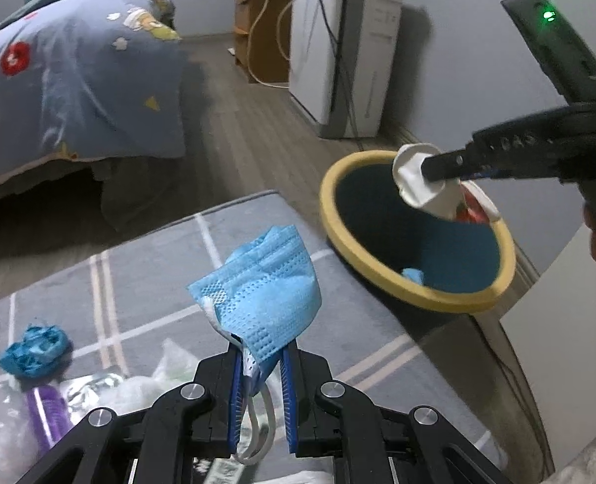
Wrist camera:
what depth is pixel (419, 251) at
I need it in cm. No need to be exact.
50 cm.
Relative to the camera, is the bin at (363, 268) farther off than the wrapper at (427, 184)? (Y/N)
Y.
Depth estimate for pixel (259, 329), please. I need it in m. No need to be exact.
0.10 m.
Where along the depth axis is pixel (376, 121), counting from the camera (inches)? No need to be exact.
39 in.
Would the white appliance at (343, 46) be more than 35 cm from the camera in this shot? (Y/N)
Y.
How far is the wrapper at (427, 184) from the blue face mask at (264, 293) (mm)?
158 mm.
